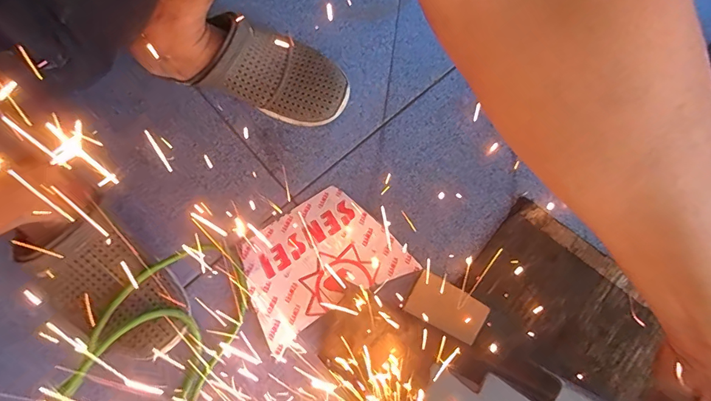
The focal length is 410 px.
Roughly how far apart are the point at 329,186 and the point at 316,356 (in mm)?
196

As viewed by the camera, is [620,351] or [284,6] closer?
[620,351]

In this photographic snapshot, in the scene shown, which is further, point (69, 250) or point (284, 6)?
point (284, 6)

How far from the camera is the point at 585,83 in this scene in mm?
152

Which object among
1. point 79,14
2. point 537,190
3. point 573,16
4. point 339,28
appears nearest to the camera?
point 573,16

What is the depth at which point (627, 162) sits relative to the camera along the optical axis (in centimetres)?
16.3

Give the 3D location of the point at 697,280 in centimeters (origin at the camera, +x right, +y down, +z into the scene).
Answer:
(15.4, 3.6, 18.1)

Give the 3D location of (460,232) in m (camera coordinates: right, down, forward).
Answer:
(0.125, 0.038, 0.488)

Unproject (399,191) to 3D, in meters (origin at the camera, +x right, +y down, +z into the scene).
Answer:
(0.054, -0.010, 0.503)

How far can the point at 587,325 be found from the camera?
0.451 m

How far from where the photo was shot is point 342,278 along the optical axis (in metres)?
0.466

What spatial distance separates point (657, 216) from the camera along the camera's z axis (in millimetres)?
171

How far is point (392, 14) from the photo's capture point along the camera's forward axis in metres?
0.584

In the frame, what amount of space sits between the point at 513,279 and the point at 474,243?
2.35 inches

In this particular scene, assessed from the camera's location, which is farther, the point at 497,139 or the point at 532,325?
the point at 497,139

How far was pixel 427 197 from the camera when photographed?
19.79 inches

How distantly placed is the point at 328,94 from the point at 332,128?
46 mm

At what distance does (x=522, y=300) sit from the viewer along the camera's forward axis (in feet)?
1.517

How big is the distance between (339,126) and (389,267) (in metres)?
0.191

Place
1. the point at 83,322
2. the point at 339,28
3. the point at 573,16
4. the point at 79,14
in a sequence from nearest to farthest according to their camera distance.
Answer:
1. the point at 573,16
2. the point at 79,14
3. the point at 83,322
4. the point at 339,28

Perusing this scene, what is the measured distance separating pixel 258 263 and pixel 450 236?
22.6cm

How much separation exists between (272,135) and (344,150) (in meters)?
0.094

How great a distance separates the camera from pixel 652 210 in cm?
17.1
